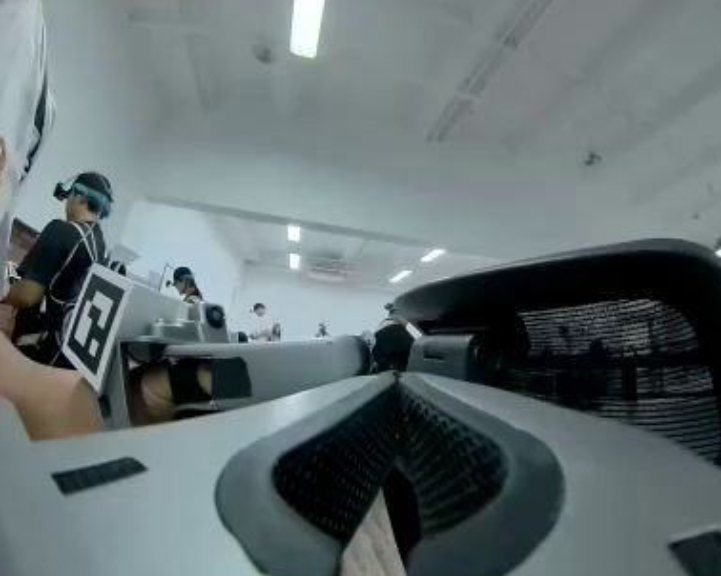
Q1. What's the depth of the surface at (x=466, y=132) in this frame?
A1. About 329.8 centimetres

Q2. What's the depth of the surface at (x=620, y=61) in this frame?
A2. About 176.0 centimetres

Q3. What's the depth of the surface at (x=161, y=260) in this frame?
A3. About 356.8 centimetres

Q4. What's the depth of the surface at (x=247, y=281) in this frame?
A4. About 720.4 centimetres

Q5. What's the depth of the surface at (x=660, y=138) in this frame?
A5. About 255.2 centimetres

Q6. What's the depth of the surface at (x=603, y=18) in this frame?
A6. About 138.9 centimetres

